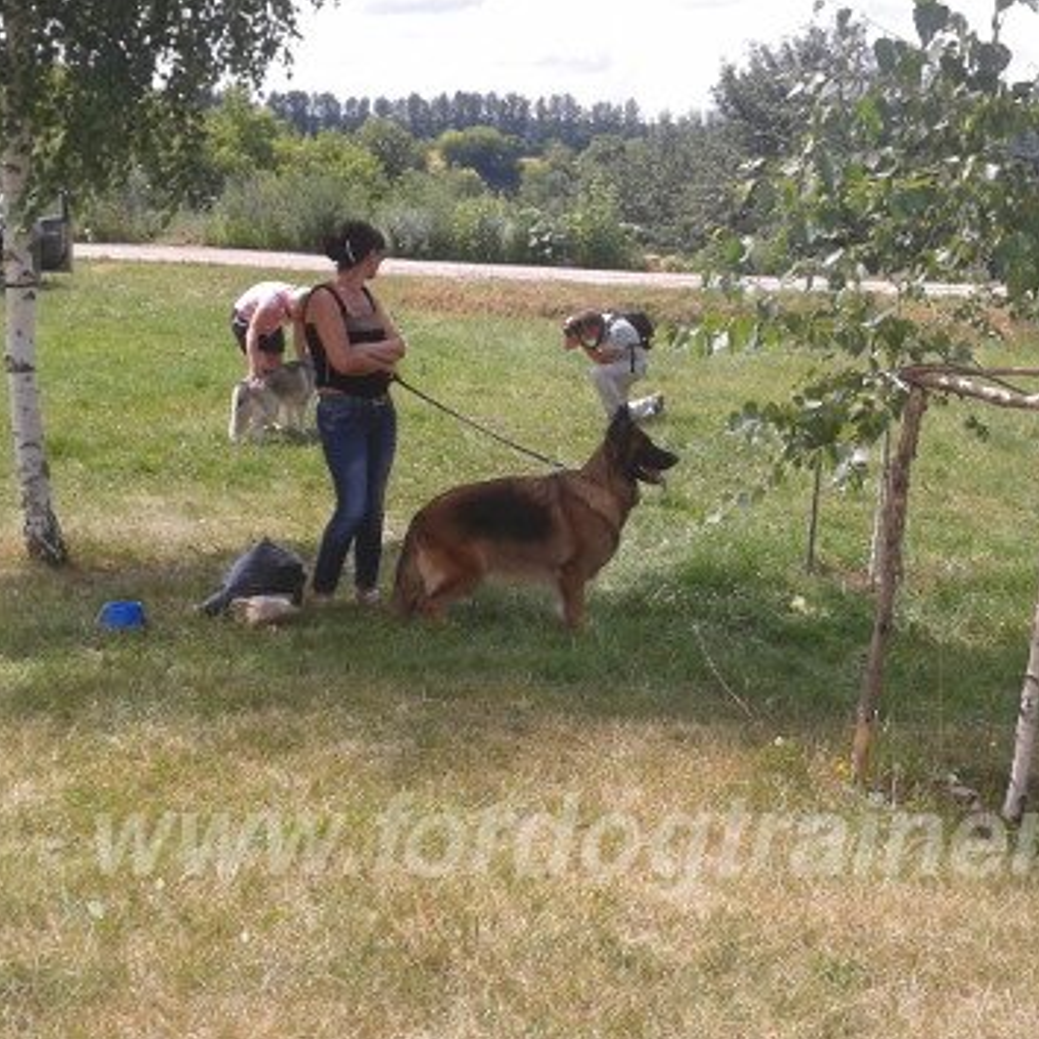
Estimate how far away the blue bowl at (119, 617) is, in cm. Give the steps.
Endpoints: (98, 615), (146, 615)
Real size ~ 22.9 cm
Apparent size = 146 - 98 = 48 px
Focal length ~ 1580 px
Distance = focal length * real size / apparent size = 1580 * 22.9 / 48 = 753.8 cm
